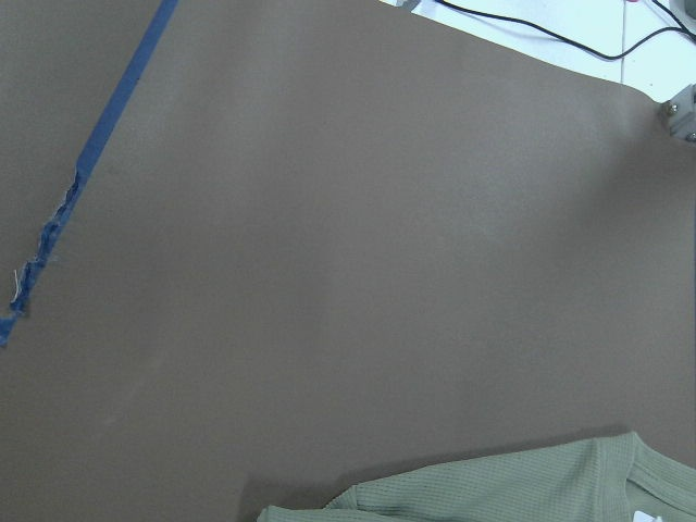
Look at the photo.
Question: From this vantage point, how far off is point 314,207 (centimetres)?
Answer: 30.5cm

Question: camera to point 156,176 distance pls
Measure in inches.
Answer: 11.5in

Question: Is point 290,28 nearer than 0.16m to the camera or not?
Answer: no

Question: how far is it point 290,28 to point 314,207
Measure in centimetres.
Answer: 13.4cm

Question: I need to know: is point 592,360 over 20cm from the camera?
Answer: yes

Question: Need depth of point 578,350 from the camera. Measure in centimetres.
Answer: 30.9cm

